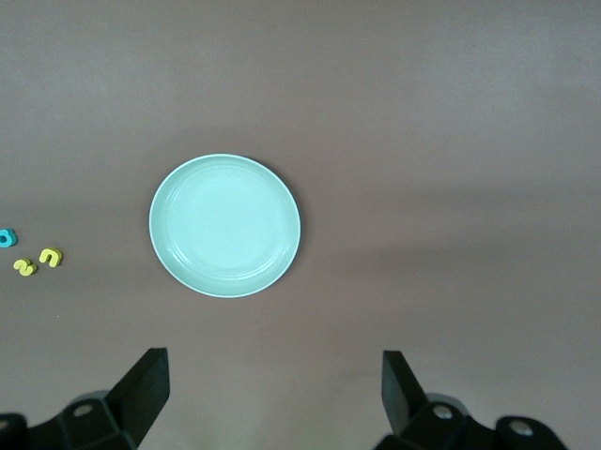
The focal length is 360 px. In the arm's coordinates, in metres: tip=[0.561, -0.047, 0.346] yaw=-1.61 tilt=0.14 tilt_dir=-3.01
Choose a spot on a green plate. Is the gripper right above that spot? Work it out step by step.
Green plate: at (223, 226)
Where the gripper would land: (286, 209)
Gap right in the image ≈ -0.086 m
Gap up in the image ≈ -0.025 m
Image right, in the arm's axes = (cos(yaw), sin(yaw)) = (cos(-1.61), sin(-1.61)) = (-0.039, -0.999)
Image up, in the arm's axes = (-sin(yaw), cos(yaw)) = (0.999, -0.039)
Move = gap right * image right + gap up * image up = -0.086 * (-0.039, -0.999) + (-0.025) * (0.999, -0.039) = (-0.022, 0.087) m
Goal = tip + move = (0.561, -0.047) + (-0.022, 0.087) = (0.539, 0.040) m
Distance to move = sqrt((-0.022)^2 + 0.087^2) = 0.090 m
Lined up (within 0.02 m)? 0.090 >= 0.02, so no
